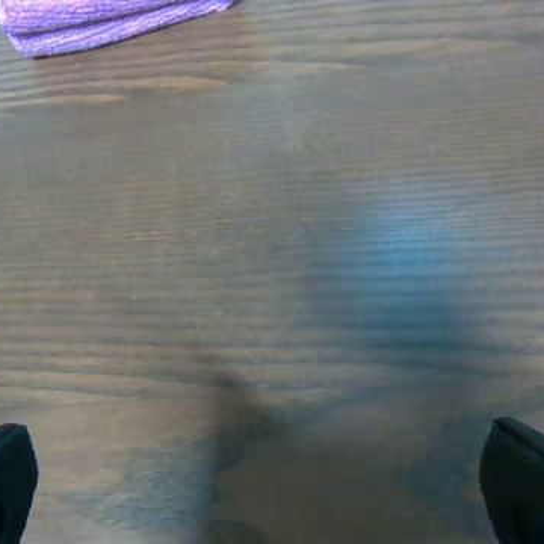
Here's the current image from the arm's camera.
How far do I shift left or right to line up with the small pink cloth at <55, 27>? left: 119 mm
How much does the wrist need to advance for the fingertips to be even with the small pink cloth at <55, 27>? roughly 265 mm
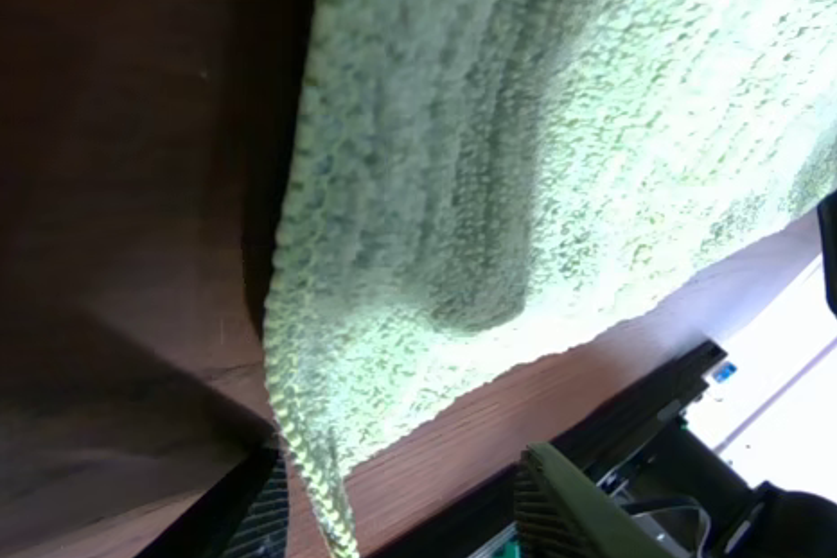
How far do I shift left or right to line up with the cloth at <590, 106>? right: 29 mm
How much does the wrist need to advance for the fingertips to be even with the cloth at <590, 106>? roughly 13 mm
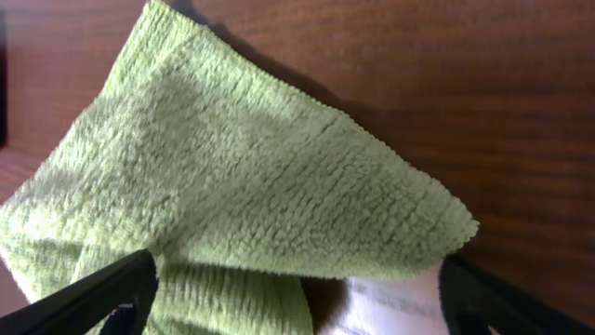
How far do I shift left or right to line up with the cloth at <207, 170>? left: 36 mm
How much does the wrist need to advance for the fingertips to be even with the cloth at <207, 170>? roughly 39 mm
